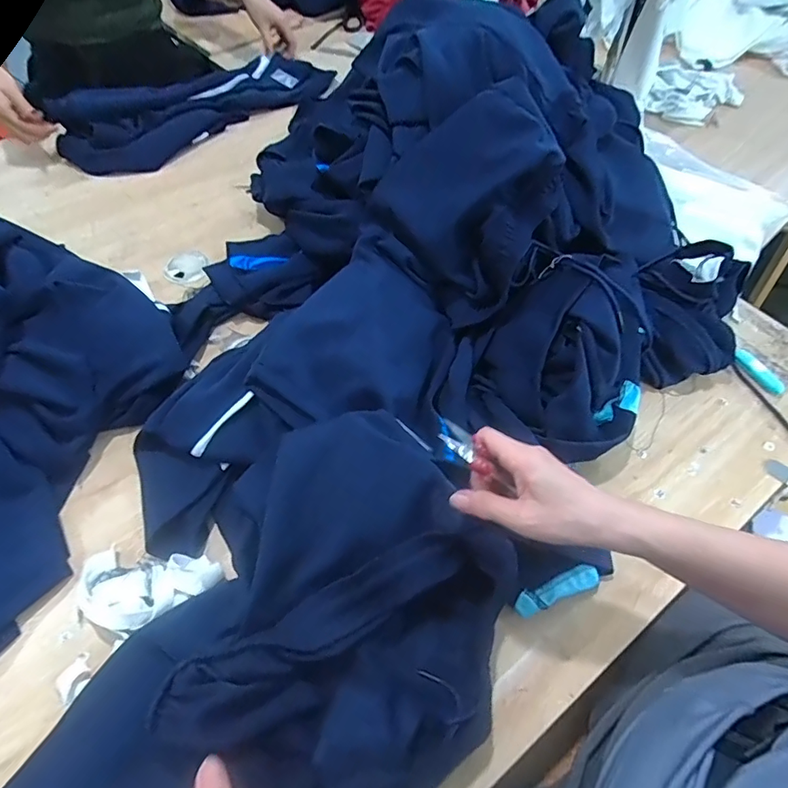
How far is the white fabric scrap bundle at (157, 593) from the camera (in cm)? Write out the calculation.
Endpoints: (89, 623), (204, 555)
Physical size: about 12.3 cm
Size in the image = sqrt((204 - 89)^2 + (623 - 555)^2) = 134 px
Focal length: about 490 px
Depth = focal length * physical size / size in the image = 490 * 12.3 / 134 = 45.0 cm
